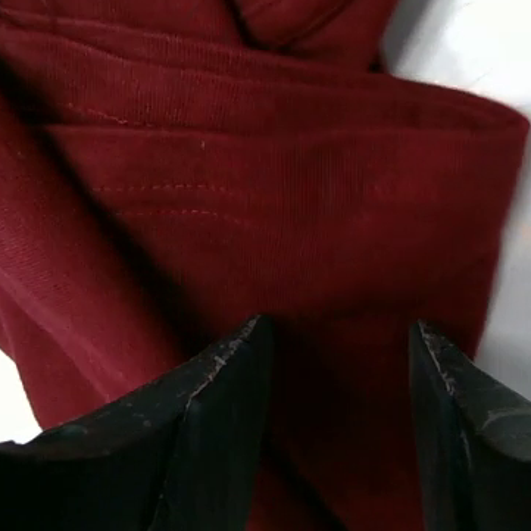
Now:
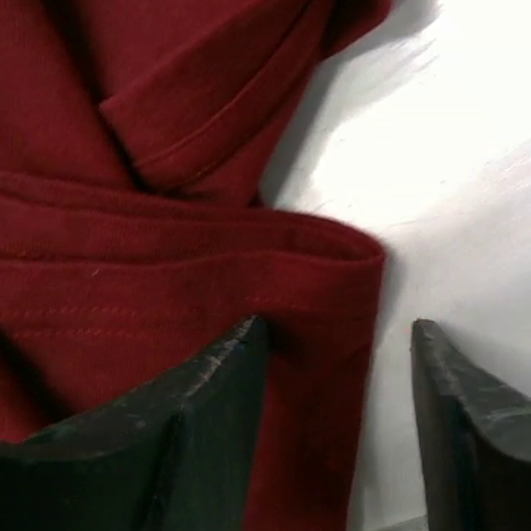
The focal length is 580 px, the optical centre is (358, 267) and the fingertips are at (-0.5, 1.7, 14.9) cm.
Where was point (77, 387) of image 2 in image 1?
[187, 272]
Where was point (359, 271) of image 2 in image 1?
[492, 157]
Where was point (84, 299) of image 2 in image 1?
[190, 176]
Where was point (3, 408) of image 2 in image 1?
[113, 288]
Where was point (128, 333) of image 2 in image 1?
[237, 217]
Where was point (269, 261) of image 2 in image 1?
[392, 141]
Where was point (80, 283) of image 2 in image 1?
[185, 157]
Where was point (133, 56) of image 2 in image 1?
out of view
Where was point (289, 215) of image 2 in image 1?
[413, 85]
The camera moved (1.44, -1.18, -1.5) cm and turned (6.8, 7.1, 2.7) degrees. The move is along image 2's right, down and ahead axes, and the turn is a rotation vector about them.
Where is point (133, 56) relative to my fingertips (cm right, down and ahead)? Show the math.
In image 1: out of view, so can't triangulate
Estimated depth ≈ 13.0 cm
Right of the camera = (x - centre x) * depth / focal length = (133 - 358) * 13.0 / 580 = -5.0 cm
Down from the camera = (y - centre y) * depth / focal length = (56 - 267) * 13.0 / 580 = -4.7 cm
Offset = (right, down, depth) - fingertips = (-5.0, -4.7, 13.0) - (-0.5, 1.7, 14.9) = (-4.5, -6.4, -1.9) cm
Would closing now pinch that exact spot? no
